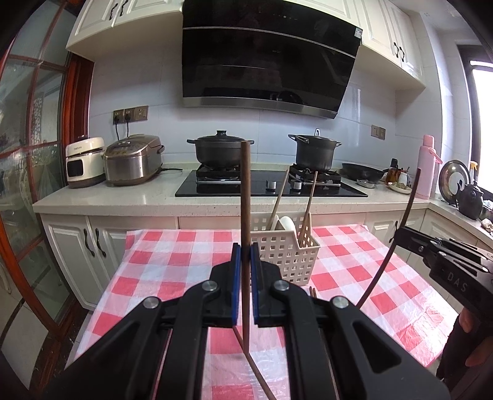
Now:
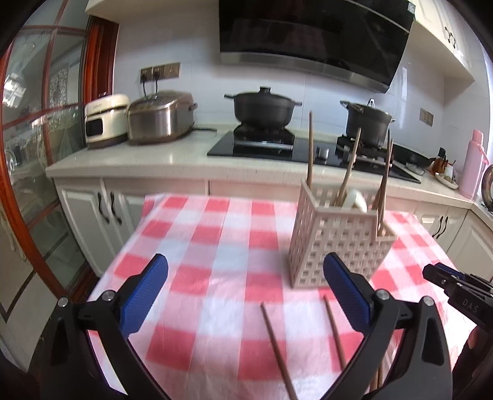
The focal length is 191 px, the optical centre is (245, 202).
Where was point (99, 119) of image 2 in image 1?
[79, 160]
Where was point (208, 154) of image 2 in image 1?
[176, 194]
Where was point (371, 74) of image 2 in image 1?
[319, 103]
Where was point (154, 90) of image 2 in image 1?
[126, 131]
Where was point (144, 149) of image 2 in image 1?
[121, 190]
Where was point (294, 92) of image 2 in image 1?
[249, 129]
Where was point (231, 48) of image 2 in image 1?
[193, 93]
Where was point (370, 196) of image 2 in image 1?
[299, 218]
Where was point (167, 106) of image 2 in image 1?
[139, 151]
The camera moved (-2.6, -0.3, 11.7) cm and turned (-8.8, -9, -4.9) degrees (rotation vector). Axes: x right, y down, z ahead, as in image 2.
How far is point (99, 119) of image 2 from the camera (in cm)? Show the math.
Match in image 1: (79, 160)
Lens distortion: too large to triangulate
Estimated depth: about 59.0 cm
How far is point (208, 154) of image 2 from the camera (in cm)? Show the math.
Match in image 1: (176, 194)
Lens distortion: small
Corrected for the turn = (176, 194) rotated by (8.8, 9, 4.9) degrees = (209, 161)
Shift in y = 161 - 154 = 7 px, too small to triangulate
Estimated depth: about 51.4 cm
